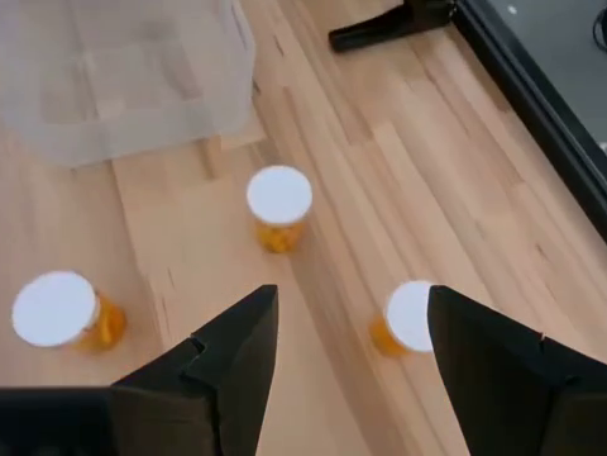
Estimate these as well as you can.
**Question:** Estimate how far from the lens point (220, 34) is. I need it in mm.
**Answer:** Depth: 426 mm.

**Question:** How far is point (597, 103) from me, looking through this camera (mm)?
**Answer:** About 1563 mm.

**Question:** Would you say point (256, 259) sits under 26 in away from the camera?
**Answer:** yes

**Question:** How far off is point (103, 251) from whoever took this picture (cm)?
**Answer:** Approximately 32.8 cm.

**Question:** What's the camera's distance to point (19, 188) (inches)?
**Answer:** About 13.6 in from the camera.

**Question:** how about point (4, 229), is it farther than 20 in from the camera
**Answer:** no

